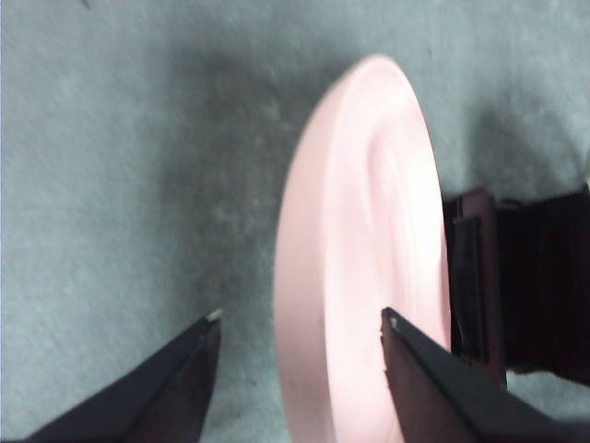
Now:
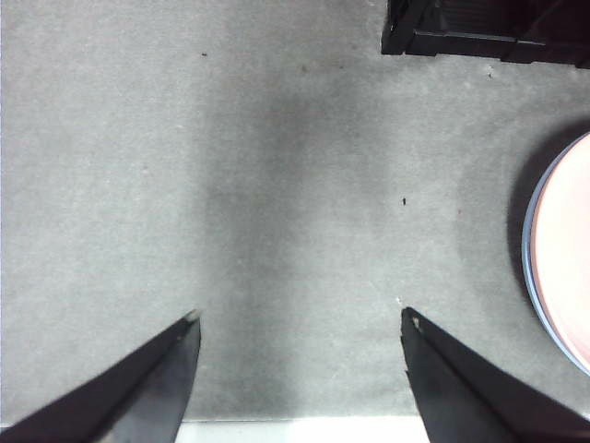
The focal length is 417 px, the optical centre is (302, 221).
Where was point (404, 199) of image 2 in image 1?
out of view
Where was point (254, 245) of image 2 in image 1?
out of view
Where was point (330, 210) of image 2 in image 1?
out of view
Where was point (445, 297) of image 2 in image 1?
out of view
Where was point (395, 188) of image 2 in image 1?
out of view
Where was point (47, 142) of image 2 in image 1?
out of view
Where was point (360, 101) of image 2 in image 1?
out of view
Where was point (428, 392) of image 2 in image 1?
on the gripper
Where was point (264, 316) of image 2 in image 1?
out of view
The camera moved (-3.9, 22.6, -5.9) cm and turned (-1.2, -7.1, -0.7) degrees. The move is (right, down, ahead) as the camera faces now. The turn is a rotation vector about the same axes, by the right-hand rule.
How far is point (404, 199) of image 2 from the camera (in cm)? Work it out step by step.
In image 1: out of view, so can't triangulate
Depth by eye ≈ 31.5 cm
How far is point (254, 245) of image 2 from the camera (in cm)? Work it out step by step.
In image 1: out of view, so can't triangulate
Depth by eye ≈ 30.0 cm
